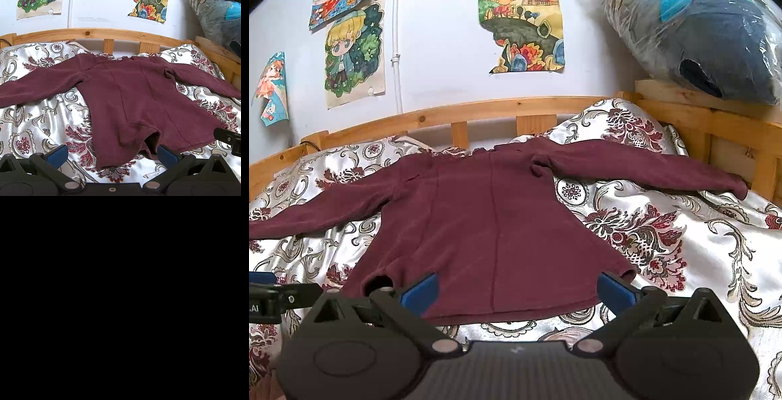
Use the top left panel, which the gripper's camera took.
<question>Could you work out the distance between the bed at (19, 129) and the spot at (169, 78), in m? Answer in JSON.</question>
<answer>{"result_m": 0.495}</answer>
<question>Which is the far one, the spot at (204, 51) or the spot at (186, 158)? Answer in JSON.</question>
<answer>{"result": "spot at (204, 51)"}</answer>
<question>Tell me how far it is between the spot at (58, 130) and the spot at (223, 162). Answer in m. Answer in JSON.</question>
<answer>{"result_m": 0.284}</answer>
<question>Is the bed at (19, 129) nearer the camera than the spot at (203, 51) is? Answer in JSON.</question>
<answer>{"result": true}</answer>
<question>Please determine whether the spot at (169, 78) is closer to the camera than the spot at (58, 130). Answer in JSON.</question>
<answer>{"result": false}</answer>
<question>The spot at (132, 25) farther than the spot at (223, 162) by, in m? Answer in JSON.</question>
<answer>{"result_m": 0.623}</answer>
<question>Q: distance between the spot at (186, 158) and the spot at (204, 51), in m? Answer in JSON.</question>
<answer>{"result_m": 0.810}</answer>
